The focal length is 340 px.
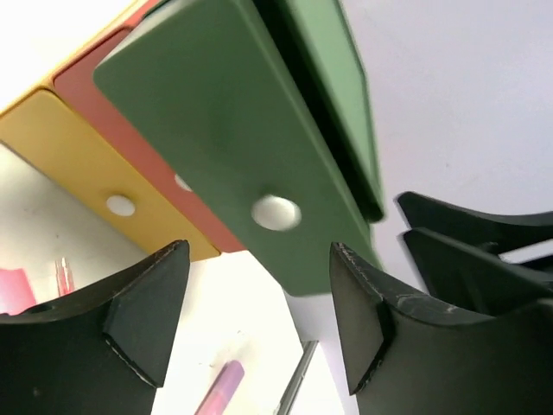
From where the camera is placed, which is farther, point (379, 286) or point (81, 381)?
point (379, 286)

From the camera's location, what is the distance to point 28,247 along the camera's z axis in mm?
236

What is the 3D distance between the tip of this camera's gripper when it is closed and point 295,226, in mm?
34

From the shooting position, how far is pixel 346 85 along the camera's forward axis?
0.268 metres

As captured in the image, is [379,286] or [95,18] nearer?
[379,286]

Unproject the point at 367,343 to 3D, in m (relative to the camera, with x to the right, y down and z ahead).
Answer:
(0.025, 0.034, 0.088)

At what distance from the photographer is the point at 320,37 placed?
0.718 feet

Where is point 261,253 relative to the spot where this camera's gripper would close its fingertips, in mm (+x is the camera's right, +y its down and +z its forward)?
(0, 9, 52)

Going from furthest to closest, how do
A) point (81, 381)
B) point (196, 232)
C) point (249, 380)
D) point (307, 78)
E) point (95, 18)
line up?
point (249, 380)
point (95, 18)
point (196, 232)
point (307, 78)
point (81, 381)

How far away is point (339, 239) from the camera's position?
0.597ft

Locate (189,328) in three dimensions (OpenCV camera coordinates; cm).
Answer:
(-8.5, 12.4, 35.6)

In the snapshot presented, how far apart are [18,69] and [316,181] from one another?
26.0cm

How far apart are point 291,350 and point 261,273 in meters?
0.140

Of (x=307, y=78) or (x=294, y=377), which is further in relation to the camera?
(x=294, y=377)

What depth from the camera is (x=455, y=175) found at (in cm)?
48.1

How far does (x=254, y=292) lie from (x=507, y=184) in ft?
1.252

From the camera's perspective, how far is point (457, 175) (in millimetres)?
480

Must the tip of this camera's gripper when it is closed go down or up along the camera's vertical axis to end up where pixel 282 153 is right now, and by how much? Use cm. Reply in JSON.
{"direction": "up", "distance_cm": 4.1}

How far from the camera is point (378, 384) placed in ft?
0.261

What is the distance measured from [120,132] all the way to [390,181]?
1.337 ft

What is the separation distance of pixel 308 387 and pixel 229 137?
531mm

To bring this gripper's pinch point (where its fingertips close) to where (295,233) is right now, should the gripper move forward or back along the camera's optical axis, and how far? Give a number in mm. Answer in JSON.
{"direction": "forward", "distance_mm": 32}

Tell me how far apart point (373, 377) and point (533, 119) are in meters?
0.495

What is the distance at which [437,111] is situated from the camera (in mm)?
468

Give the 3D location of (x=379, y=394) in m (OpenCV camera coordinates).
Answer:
(0.026, 0.044, 0.080)

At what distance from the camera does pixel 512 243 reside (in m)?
0.244

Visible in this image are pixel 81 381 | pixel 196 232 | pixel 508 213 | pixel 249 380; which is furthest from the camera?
pixel 508 213
